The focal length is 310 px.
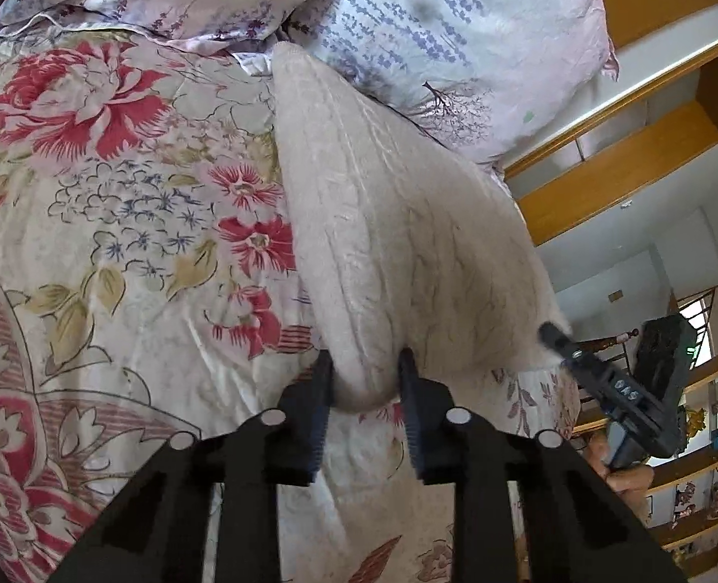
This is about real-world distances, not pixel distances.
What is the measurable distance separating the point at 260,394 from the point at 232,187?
3.65 inches

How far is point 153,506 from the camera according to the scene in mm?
45

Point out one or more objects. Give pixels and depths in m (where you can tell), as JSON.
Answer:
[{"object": "pillows", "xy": [443, 33], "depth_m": 0.208}, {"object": "small garment", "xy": [382, 237]}, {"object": "bed", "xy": [117, 217], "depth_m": 0.087}]

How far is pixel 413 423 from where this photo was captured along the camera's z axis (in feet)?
0.27

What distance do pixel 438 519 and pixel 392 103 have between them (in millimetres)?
372

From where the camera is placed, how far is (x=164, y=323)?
9.0 centimetres

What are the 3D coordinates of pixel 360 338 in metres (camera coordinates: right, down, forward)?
(0.001, 0.017, 0.111)

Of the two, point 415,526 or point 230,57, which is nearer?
point 415,526

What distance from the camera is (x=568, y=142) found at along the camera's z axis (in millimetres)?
588

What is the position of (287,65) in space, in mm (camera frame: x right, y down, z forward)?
(-47, -145, 155)

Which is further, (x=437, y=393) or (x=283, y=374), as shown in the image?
(x=283, y=374)

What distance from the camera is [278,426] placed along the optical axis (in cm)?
7.6

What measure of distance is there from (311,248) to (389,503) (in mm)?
122

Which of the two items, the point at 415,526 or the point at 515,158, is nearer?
the point at 415,526

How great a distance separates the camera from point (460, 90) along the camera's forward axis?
0.910ft

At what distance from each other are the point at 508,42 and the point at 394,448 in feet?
1.24

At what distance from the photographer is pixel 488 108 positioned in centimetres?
30.3

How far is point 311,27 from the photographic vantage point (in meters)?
0.19
